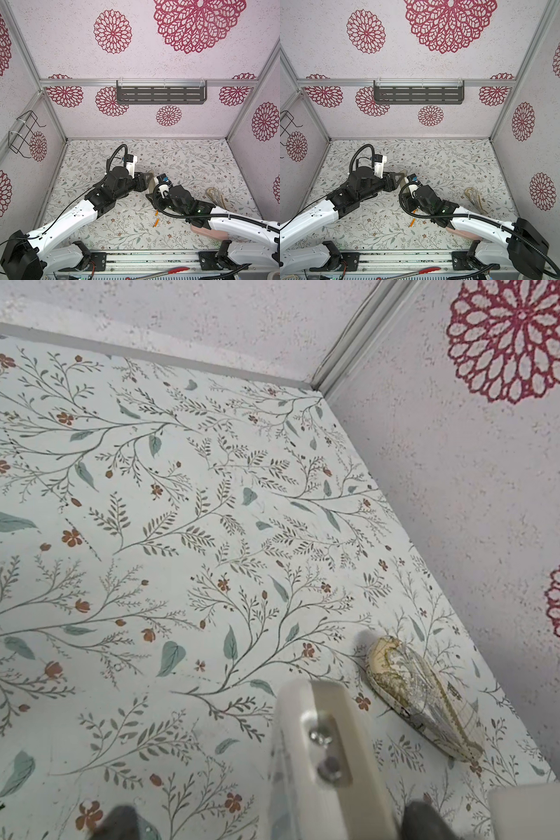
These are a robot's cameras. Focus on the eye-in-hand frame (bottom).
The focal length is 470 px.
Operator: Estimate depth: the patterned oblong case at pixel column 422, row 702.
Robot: ~48.5 centimeters
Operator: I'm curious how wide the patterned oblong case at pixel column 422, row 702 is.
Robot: ~5.7 centimeters
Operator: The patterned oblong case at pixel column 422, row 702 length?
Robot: ~16.1 centimeters
